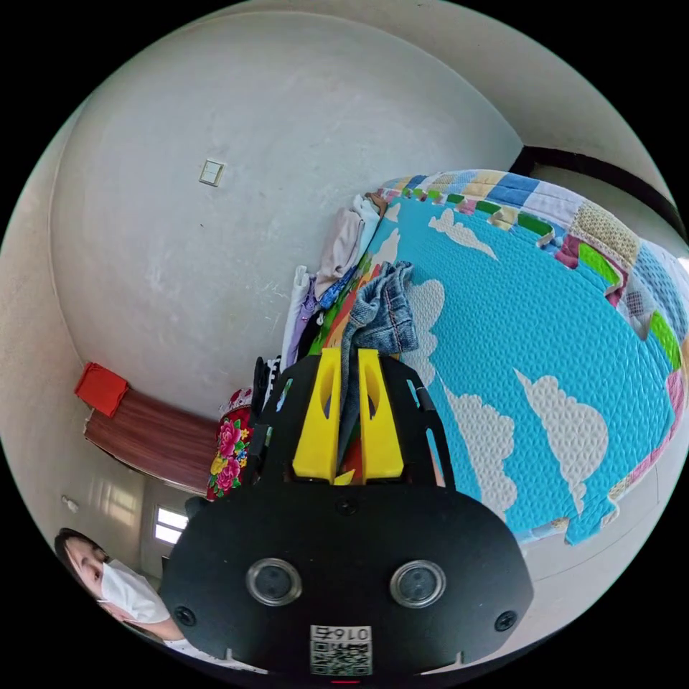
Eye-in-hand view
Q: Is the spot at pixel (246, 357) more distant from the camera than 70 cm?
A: yes
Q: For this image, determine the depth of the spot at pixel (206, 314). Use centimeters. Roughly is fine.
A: 111 cm
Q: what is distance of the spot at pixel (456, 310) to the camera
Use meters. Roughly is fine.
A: 0.23 m
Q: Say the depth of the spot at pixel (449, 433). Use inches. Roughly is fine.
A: 7 in
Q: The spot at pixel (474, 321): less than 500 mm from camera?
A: yes
